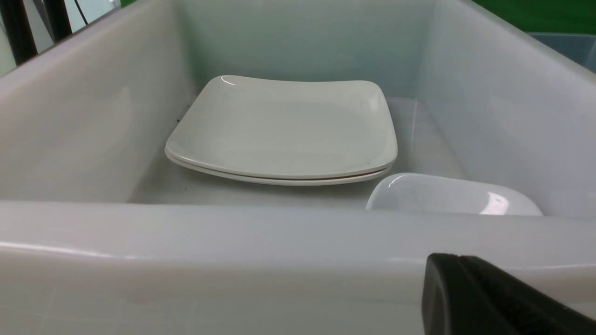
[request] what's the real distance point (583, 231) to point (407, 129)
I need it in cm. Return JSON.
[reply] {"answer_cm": 38.2}
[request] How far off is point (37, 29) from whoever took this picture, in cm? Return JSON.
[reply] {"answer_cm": 79.6}
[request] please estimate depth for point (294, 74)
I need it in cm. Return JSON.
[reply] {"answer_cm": 60.1}
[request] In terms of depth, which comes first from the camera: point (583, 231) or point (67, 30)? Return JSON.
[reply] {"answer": "point (583, 231)"}
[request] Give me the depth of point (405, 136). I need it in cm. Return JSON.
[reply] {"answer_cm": 50.8}
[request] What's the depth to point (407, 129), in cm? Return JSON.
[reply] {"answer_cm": 52.3}
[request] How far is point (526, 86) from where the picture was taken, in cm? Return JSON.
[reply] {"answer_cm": 34.2}
